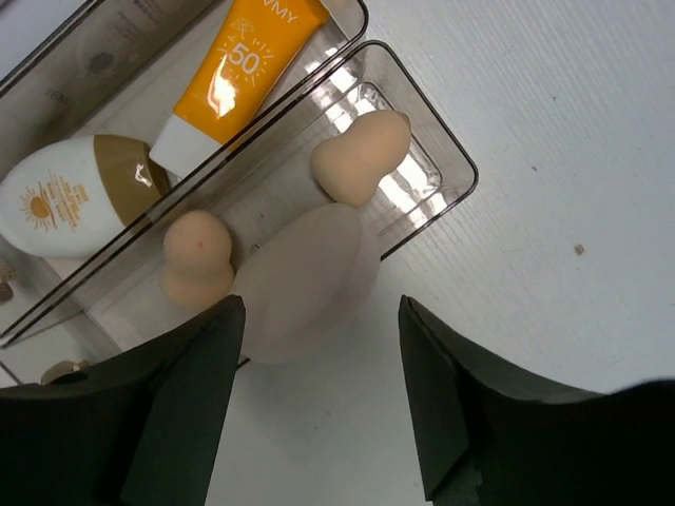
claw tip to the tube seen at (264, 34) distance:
14 centimeters
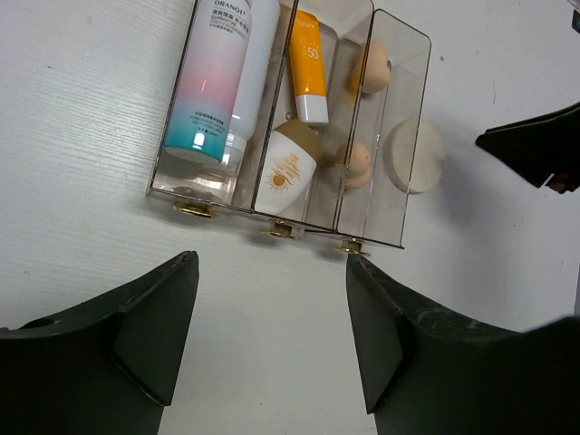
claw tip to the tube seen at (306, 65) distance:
26 centimeters
